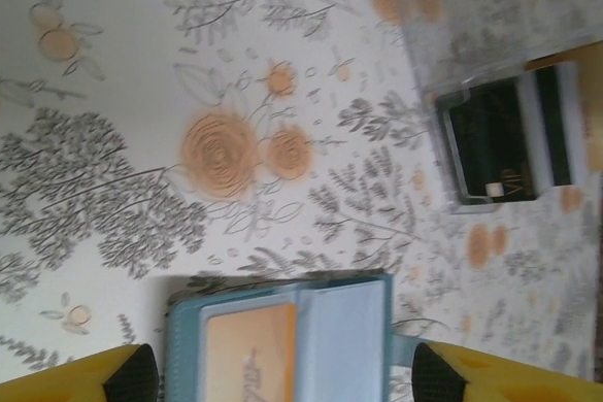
[INFO] fingertip-to-tan card at x=246, y=380 lateral offset: Left 1.6 centimeters
[INFO] the tan card at x=246, y=380 along-axis offset from the gripper tips: 6.8 centimeters
[INFO] side offset from the gripper to the spare credit cards at x=505, y=137: Right 15.5 centimeters
[INFO] Wrist image vertical direction from the gripper's centerline for the tan card at x=246, y=380: Down
[INFO] forward gap from the jaw tips along the gripper's axis to the spare credit cards at x=505, y=137: 20.1 centimeters
